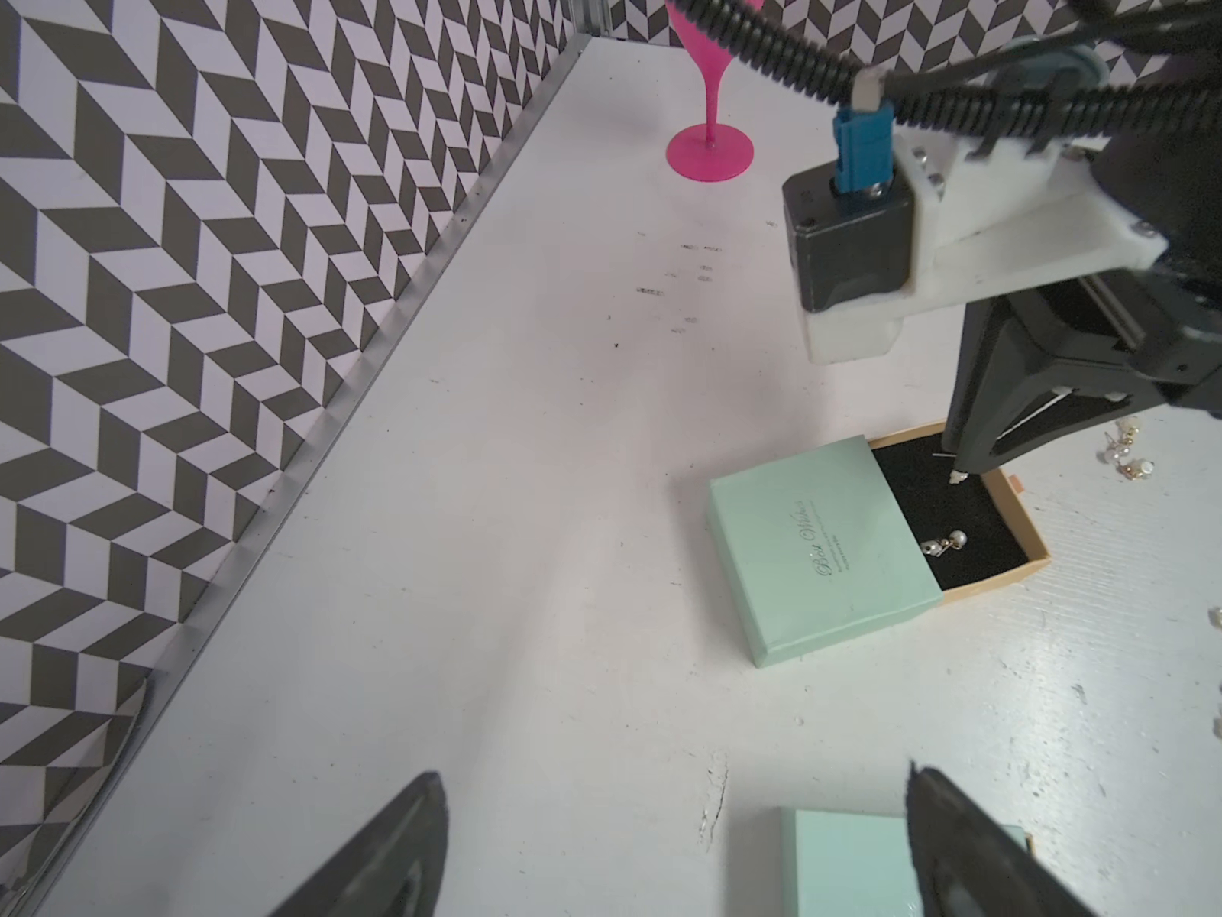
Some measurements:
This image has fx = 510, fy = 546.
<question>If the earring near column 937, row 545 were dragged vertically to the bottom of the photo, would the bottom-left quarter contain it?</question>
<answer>No.</answer>
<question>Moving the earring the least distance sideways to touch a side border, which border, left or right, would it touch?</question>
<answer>Right.</answer>
